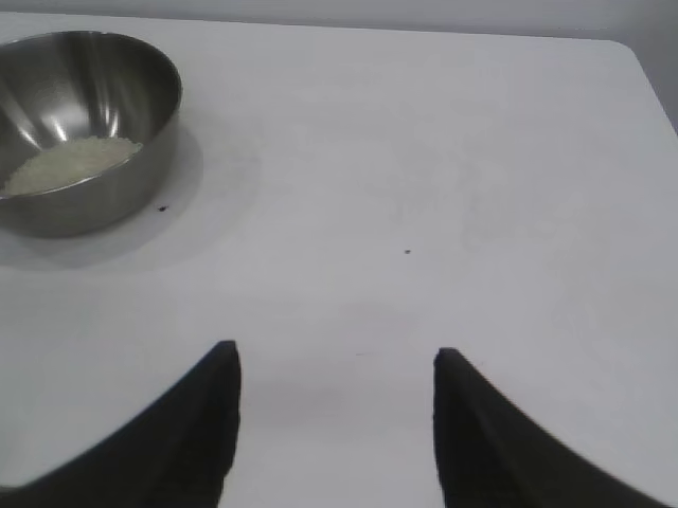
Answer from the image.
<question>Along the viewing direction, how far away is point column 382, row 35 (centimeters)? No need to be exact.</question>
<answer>approximately 59 centimeters</answer>
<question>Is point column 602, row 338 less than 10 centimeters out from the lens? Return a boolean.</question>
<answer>false</answer>
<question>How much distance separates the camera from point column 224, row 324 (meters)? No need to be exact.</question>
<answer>approximately 0.36 meters</answer>
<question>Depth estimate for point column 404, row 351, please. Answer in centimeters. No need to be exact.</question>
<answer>approximately 35 centimeters</answer>
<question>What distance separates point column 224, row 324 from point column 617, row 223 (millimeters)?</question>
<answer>approximately 301 millimeters</answer>
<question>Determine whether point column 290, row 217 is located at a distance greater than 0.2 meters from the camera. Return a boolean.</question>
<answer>true</answer>
